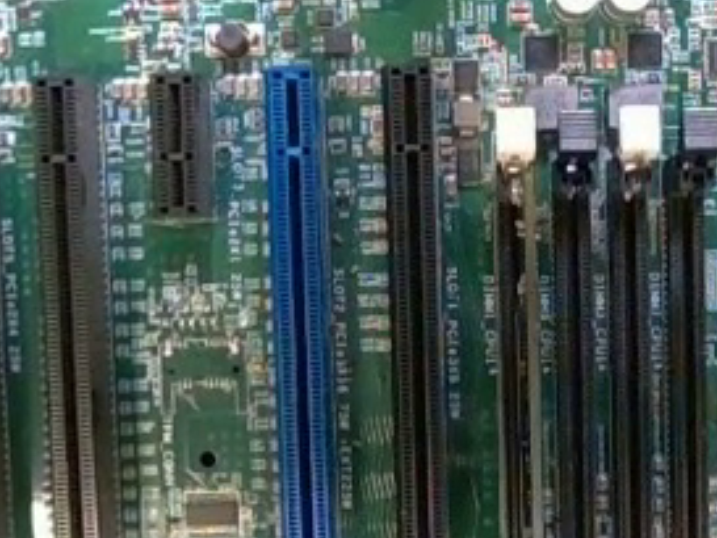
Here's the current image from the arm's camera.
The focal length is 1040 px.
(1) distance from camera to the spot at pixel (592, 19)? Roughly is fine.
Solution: 188 mm.
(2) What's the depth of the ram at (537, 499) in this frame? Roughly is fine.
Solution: 186 mm.
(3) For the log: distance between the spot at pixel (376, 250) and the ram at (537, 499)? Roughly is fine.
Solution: 54 mm.
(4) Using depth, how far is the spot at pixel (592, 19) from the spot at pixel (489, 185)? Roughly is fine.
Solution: 36 mm.
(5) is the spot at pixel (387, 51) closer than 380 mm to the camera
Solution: Yep.
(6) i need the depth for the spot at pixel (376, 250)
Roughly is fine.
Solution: 192 mm.
